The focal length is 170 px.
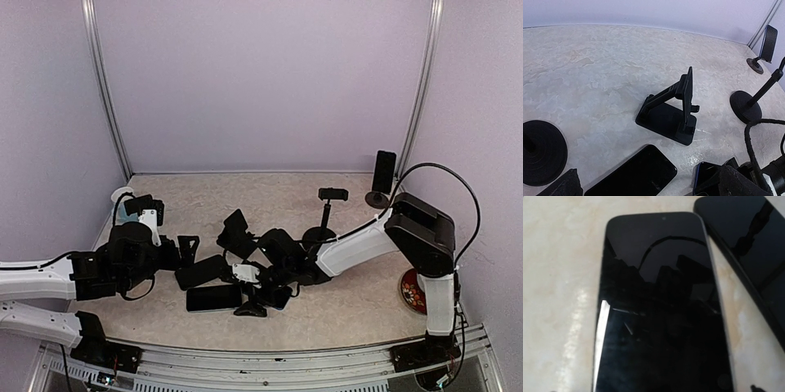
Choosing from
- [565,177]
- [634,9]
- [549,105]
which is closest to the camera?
[565,177]

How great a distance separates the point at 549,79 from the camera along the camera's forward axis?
307 mm

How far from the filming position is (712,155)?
0.301 m

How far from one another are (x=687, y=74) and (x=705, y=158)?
166mm

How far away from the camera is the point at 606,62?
38.4cm

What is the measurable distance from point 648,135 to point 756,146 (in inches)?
10.95

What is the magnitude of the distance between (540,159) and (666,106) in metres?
0.254

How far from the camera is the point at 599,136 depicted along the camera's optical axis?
0.267m

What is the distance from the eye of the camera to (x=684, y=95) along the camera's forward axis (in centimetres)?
22.6

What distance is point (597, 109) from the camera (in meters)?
0.299

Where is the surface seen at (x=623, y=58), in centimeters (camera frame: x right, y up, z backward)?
(-7.8, 9.9, -40.9)

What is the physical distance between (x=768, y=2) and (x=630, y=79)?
0.787 m

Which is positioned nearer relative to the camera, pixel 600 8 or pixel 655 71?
pixel 655 71

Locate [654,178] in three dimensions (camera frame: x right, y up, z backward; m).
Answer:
(0.002, -0.126, -0.241)

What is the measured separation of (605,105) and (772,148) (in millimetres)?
436

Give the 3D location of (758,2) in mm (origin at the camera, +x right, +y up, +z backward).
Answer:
(492, 446, -580)

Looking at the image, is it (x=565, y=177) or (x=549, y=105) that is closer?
(x=565, y=177)

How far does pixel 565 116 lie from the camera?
0.268m

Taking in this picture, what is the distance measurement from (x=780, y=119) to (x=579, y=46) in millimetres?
664

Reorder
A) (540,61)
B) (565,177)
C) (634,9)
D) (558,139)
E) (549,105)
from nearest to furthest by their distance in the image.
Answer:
(565,177) → (558,139) → (549,105) → (540,61) → (634,9)

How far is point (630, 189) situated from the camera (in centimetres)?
21.9

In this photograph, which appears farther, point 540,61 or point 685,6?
point 685,6

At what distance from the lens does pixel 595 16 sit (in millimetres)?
494
